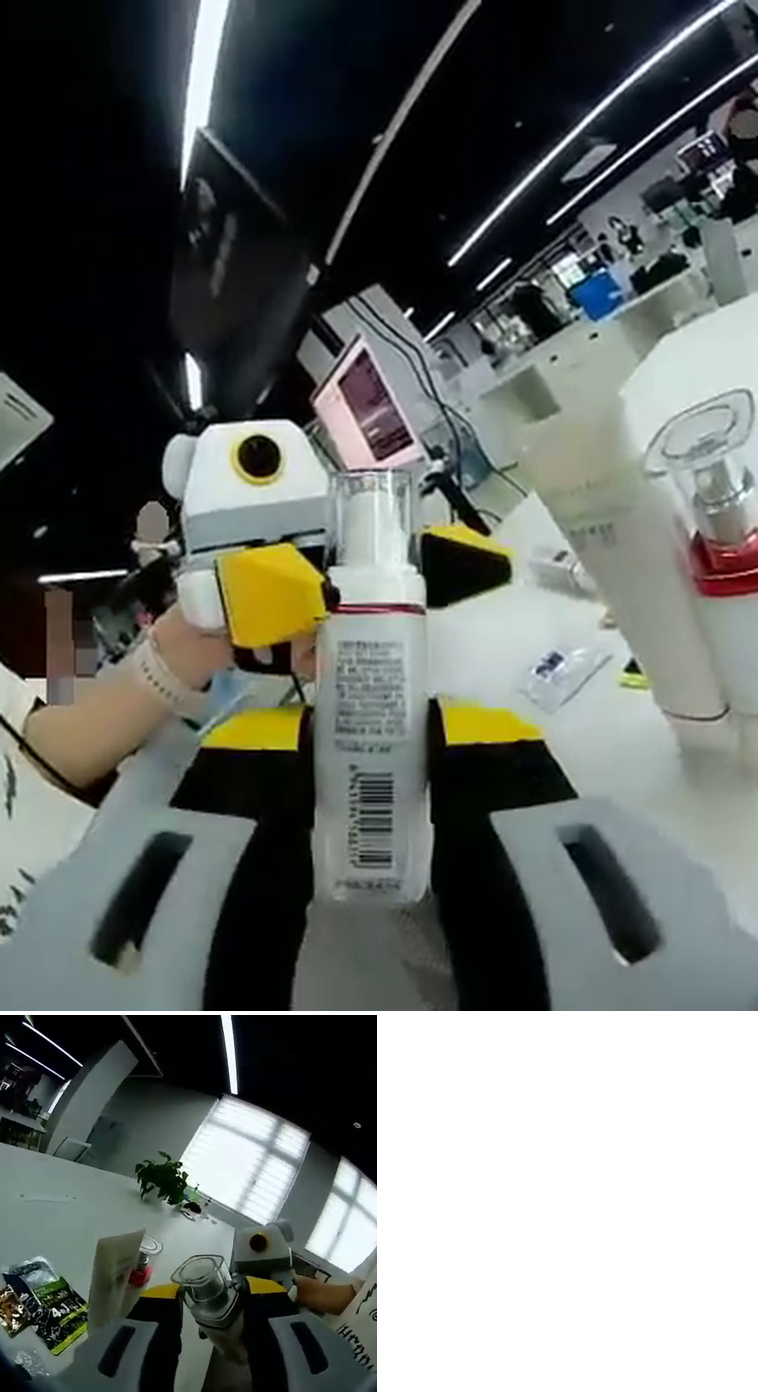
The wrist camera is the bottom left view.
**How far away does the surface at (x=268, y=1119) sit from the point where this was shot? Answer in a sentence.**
In this image, the depth of the surface at (x=268, y=1119) is roughly 227 cm.

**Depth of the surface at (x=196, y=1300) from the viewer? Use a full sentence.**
The camera's distance to the surface at (x=196, y=1300) comes out to 9 cm.

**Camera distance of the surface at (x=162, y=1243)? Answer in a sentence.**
Looking through the camera, the surface at (x=162, y=1243) is about 59 cm away.

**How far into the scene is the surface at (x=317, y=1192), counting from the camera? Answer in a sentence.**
In camera coordinates, the surface at (x=317, y=1192) has a depth of 203 cm.

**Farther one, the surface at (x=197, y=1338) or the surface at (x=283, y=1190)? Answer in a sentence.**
Of the surface at (x=197, y=1338) and the surface at (x=283, y=1190), the one sitting further away is the surface at (x=283, y=1190).

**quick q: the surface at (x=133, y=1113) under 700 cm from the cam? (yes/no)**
yes

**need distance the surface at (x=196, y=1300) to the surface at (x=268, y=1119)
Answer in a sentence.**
A string stretched from the surface at (x=196, y=1300) to the surface at (x=268, y=1119) would measure 292 cm.

